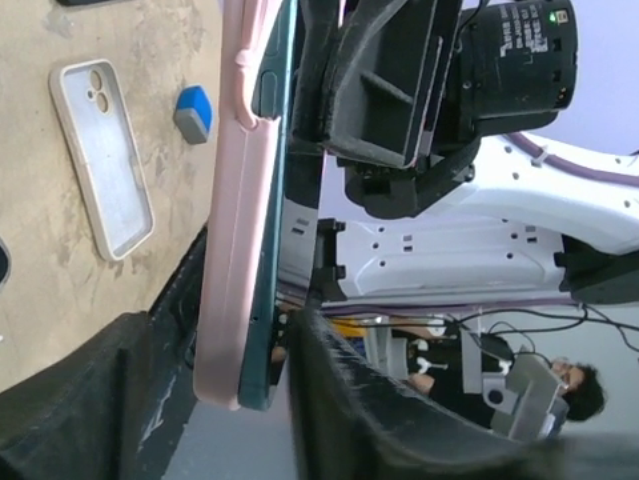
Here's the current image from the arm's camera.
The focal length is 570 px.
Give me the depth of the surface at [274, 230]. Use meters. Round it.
About 0.12 m from the camera.
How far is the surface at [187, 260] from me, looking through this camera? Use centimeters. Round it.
Depth: 58 cm.
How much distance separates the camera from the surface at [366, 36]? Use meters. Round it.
I'd say 0.17 m.
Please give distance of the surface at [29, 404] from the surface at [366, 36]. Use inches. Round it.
Approximately 5 in.
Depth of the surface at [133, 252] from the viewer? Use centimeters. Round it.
The surface at [133, 252] sits about 48 cm away.
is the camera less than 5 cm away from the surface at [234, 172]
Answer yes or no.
no
